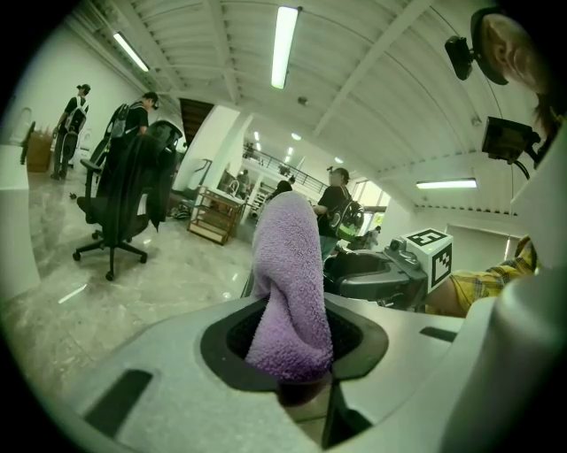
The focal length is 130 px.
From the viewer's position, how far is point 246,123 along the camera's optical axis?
2388 millimetres

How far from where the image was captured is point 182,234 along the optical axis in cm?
174.0

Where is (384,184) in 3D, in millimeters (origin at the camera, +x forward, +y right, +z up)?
(3007, 2498, 1126)

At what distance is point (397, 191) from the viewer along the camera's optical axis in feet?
10.126

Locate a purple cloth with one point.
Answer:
(289,275)

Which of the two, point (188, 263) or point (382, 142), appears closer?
point (188, 263)

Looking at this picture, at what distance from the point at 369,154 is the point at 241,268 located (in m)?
3.344

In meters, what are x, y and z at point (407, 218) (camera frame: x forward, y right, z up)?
(3.448, 3.797, 0.292)

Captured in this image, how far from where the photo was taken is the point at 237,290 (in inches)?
49.52

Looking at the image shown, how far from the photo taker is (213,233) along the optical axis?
2.059m

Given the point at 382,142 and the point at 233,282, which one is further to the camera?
the point at 382,142

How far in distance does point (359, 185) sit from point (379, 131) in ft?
11.782

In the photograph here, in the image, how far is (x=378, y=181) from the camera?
2967 millimetres

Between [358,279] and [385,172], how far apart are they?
3.631m

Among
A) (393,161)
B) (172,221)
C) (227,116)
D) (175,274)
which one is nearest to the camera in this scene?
(175,274)

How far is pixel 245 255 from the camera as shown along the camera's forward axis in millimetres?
2179

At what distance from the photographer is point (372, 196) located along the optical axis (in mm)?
4781

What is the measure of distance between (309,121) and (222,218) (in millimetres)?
2607
